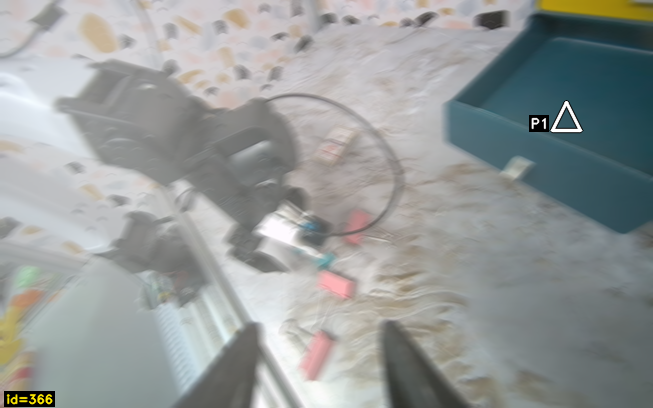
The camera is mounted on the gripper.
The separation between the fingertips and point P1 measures 34 cm.
